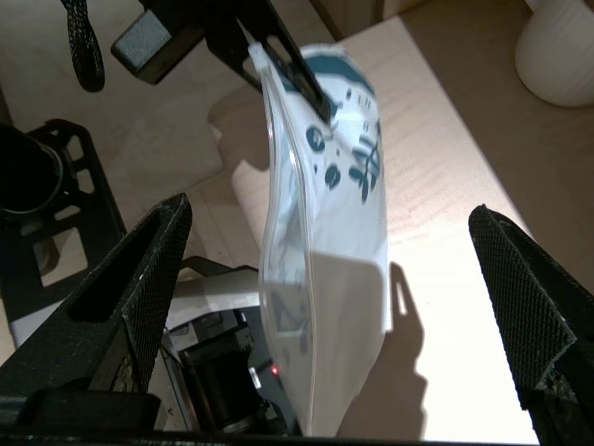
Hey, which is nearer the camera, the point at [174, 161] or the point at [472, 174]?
point at [472, 174]
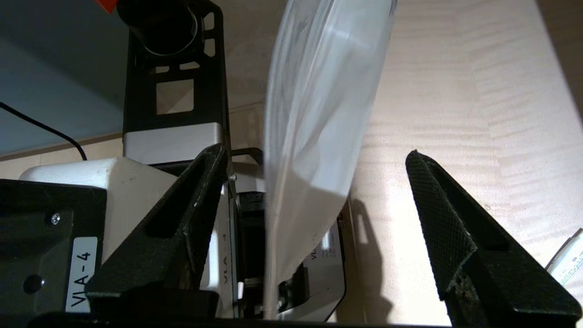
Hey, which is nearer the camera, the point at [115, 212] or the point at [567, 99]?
point at [115, 212]
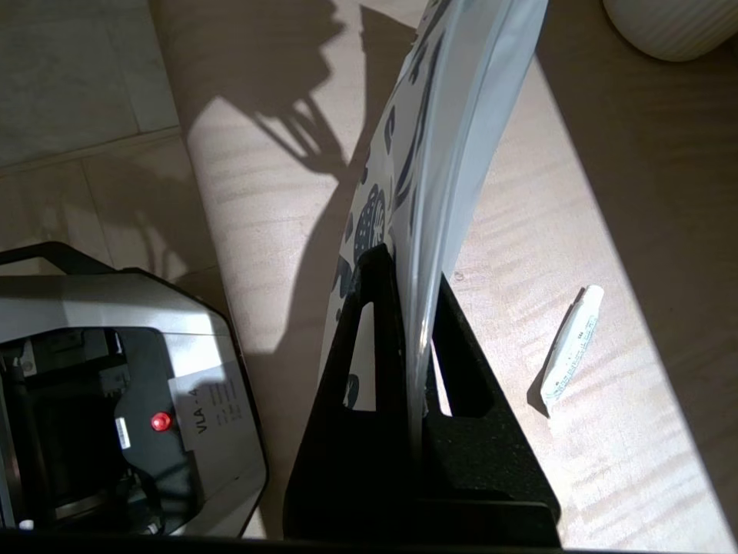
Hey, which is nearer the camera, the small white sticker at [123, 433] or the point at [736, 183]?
point at [736, 183]
